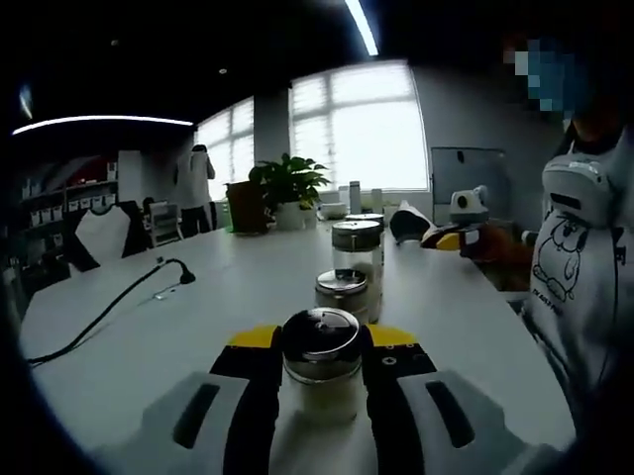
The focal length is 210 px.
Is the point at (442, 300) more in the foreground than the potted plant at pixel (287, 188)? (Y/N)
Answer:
Y.
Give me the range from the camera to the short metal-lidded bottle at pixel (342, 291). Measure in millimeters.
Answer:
154 millimeters.
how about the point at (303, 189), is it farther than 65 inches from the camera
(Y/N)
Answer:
N.
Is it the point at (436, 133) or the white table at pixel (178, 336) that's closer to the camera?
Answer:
The white table at pixel (178, 336).
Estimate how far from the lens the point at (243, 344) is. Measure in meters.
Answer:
0.082 meters.
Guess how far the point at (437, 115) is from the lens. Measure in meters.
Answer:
1.881 meters.
